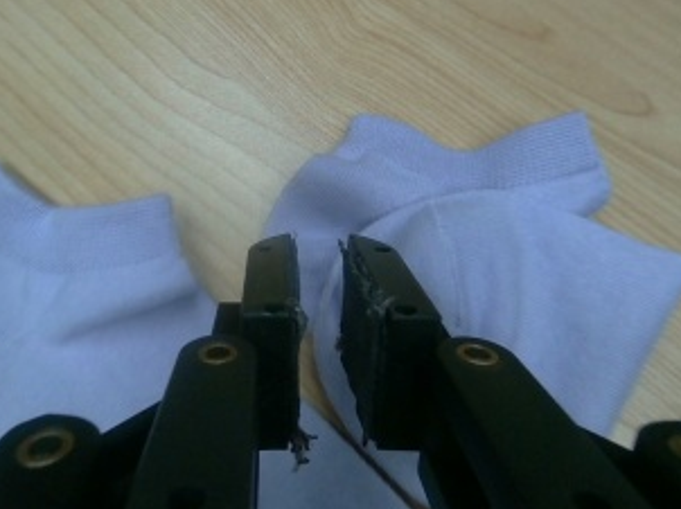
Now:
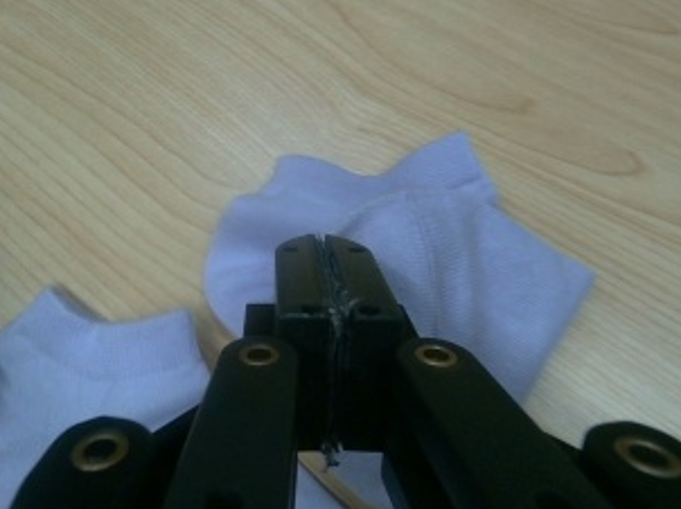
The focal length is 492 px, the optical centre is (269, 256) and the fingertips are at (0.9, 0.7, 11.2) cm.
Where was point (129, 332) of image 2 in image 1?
[94, 217]
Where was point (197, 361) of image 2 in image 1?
[177, 255]
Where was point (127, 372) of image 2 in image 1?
[89, 264]
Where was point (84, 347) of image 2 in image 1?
[35, 233]
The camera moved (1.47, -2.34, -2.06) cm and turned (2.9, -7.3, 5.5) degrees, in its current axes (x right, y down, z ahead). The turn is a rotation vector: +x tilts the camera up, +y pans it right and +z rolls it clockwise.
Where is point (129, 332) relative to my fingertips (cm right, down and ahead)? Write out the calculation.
Match in image 1: (94, 217)
Lens distortion: small
Without the rotation = (94, 217) rotated by (-2.9, 7.3, -5.5) degrees = (160, 256)
Parallax in y = 256 - 332 = -76 px
Pixels from centre = 256 - 256 = 0 px
Depth = (focal length * move down - pixels from centre * move ahead) / parallax = (492 * (-2.34) - 0 * (-2.06)) / (-76) = (-1151.28 - 0) / (-76) = -1151.28 / (-76) = 15.1 cm
Right of the camera = (x - centre x) * depth / focal length = (129 - 269) * 15.1 / 492 = -4.3 cm
Down from the camera = (y - centre y) * depth / focal length = (332 - 256) * 15.1 / 492 = 2.3 cm
From the fingertips = (right, down, depth) - fingertips = (-4.3, 2.3, 15.1) - (0.9, 0.7, 11.2) = (-5.2, 1.6, 3.9) cm
Between the fingers? no
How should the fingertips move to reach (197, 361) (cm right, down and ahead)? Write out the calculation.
Match in image 1: (177, 255)
Lens distortion: small
Without the rotation = (177, 255) rotated by (-2.9, 7.3, -5.5) degrees = (242, 285)
Parallax in y = 285 - 361 = -76 px
Pixels from centre = 285 - 256 = 29 px
Depth = (focal length * move down - pixels from centre * move ahead) / parallax = (492 * (-2.34) - 29 * (-2.06)) / (-76) = (-1151.28 - (-59.74)) / (-76) = -1091.54 / (-76) = 14.4 cm
Right of the camera = (x - centre x) * depth / focal length = (197 - 269) * 14.4 / 492 = -2.1 cm
Down from the camera = (y - centre y) * depth / focal length = (361 - 256) * 14.4 / 492 = 3.1 cm
From the fingertips = (right, down, depth) - fingertips = (-2.1, 3.1, 14.4) - (0.9, 0.7, 11.2) = (-3.0, 2.4, 3.2) cm
Between the fingers? no
